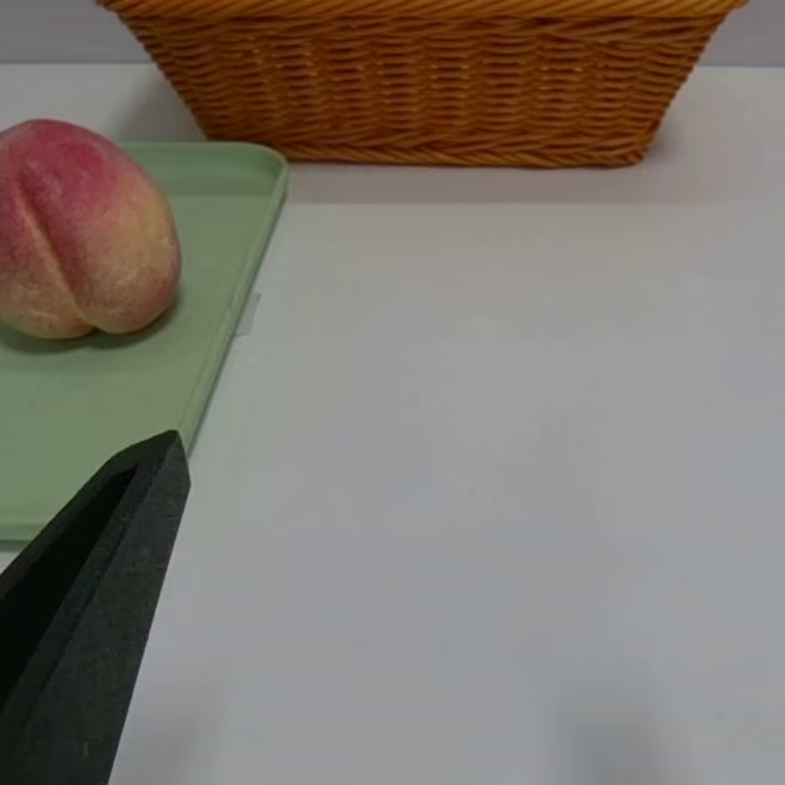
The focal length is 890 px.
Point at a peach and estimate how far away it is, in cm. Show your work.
Pixel: (66, 231)
Endpoints: (57, 121), (80, 337)
Size in pixels = √((80 - 57)² + (337 - 121)²) = 217 px
Real size ≈ 7.2 cm
Depth = focal length × real size / size in pixels = 890 × 7.2 / 217 = 29.5 cm
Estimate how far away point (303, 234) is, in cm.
40.0
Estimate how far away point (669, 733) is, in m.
0.212
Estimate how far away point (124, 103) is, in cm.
51.9
